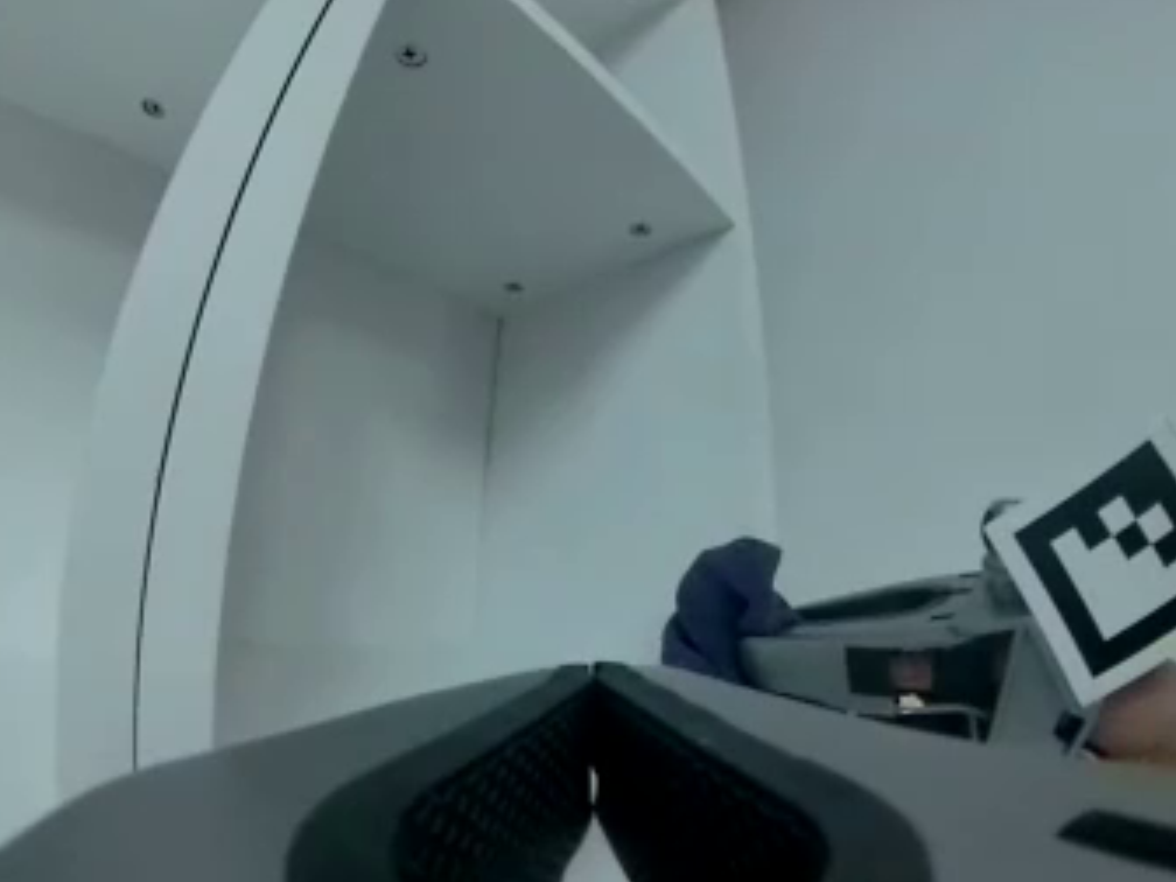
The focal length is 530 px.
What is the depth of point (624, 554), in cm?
34.4
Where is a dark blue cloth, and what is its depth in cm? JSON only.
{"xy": [722, 603], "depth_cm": 22.3}
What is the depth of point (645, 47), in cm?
46.4
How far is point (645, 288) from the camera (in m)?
0.385
